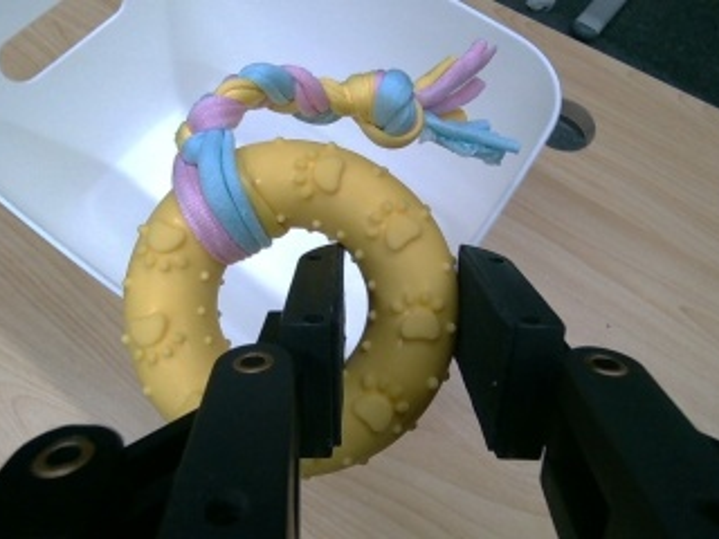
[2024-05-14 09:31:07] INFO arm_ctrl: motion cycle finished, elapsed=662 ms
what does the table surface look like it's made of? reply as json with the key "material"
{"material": "wood"}
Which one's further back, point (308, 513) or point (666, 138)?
Point (666, 138).
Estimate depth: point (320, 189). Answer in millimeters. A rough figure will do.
About 95 mm.
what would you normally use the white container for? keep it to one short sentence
it's normally used for holding or storing things.
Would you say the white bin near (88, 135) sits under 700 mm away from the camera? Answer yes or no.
Yes.
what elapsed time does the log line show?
662 ms
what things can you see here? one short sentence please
there's a yellow ring toy with a knotted pastel rope, a white bin, a light wooden table and the black gripper jaws.
